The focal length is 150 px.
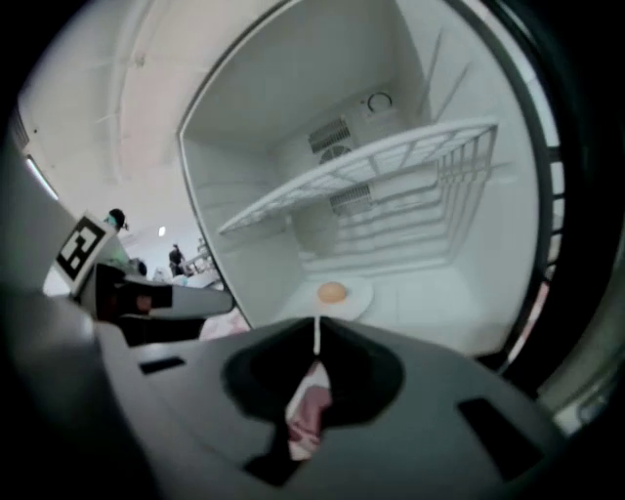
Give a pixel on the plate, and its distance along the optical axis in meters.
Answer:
(354, 301), 0.260 meters

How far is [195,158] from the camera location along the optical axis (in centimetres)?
19.2

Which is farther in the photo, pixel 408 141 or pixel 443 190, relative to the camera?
pixel 443 190

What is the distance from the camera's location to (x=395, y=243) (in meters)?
0.282

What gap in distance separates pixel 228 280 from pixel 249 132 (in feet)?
0.948

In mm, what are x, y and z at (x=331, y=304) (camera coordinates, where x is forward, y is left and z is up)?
(273, -30, -111)

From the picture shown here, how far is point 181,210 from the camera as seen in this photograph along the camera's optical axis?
3.149 meters

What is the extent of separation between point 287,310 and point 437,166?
389 mm

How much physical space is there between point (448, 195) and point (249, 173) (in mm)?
377

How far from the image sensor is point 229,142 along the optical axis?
0.235 m

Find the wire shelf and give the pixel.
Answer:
[391,165]

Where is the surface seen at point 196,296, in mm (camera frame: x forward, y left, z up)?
(96, 96, -40)

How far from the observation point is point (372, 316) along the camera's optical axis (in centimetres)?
21.1

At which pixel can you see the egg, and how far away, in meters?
[332,290], 0.269 meters

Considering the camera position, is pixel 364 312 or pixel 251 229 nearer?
pixel 364 312

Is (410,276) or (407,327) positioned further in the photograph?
(410,276)

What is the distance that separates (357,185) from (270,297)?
0.957 feet

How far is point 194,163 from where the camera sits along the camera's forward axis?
192 mm

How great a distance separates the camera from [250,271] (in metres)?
0.263

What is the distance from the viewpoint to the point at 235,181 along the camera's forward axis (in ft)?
0.846
